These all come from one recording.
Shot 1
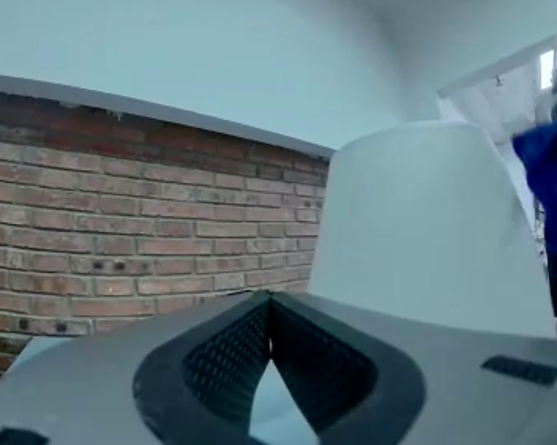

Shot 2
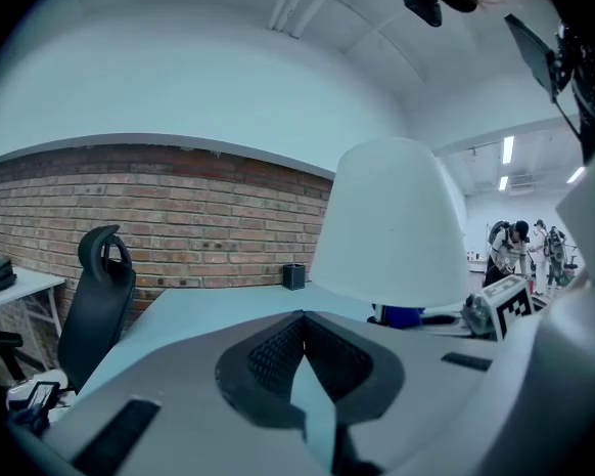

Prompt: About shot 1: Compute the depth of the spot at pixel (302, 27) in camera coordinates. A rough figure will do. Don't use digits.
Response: thirty-nine inches

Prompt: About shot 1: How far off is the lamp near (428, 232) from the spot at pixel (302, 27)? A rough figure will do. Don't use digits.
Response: fifty-three inches

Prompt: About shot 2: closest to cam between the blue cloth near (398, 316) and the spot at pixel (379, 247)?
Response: the spot at pixel (379, 247)

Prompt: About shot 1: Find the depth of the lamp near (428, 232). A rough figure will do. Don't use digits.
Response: five inches

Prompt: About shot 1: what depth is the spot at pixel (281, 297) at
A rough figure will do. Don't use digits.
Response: four inches

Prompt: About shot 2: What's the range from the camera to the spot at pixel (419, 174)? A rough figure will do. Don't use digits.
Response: five inches

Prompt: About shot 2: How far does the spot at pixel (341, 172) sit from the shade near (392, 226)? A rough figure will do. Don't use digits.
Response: four inches

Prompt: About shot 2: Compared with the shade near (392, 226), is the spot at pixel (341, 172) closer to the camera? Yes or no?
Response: no

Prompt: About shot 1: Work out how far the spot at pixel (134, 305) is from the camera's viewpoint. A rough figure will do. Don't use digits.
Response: twenty-five inches

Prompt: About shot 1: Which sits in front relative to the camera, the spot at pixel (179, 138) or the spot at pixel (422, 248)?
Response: the spot at pixel (422, 248)

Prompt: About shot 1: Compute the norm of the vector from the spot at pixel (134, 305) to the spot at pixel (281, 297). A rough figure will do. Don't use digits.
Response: twenty-eight inches

